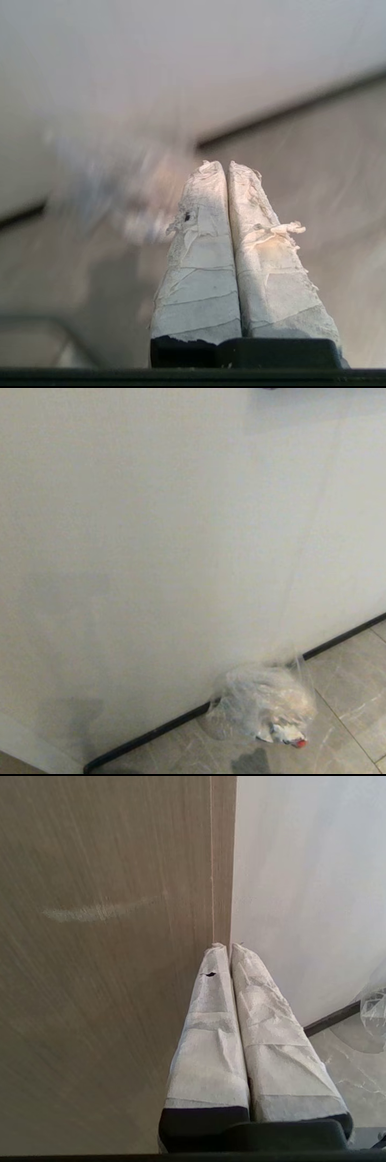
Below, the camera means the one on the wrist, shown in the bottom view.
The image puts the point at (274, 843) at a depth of 34 cm.
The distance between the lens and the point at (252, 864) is 35 cm.
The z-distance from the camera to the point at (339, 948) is 57 cm.
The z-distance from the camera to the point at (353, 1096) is 74 cm.
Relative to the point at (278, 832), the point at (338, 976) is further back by 32 cm.
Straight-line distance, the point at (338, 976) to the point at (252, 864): 40 cm.
